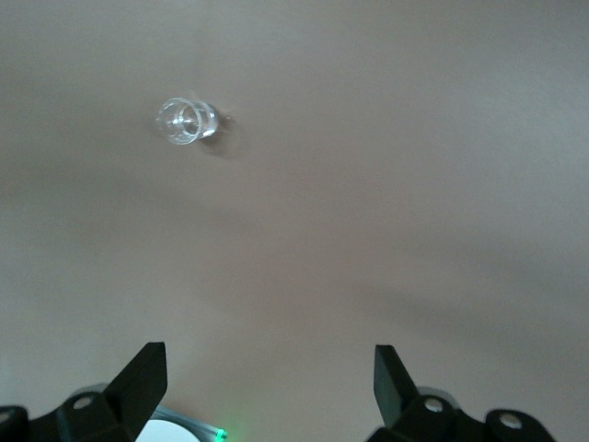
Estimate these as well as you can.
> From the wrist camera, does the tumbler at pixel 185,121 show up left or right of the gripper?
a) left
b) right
a)
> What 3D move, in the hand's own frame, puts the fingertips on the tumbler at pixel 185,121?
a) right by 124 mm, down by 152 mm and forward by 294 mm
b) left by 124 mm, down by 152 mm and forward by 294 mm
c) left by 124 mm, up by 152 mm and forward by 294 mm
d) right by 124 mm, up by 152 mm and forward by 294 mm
c)
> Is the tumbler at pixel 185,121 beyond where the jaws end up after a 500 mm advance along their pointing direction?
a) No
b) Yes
a)
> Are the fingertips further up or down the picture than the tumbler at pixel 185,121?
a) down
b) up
a)
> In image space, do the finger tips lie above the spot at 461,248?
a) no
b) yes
a)
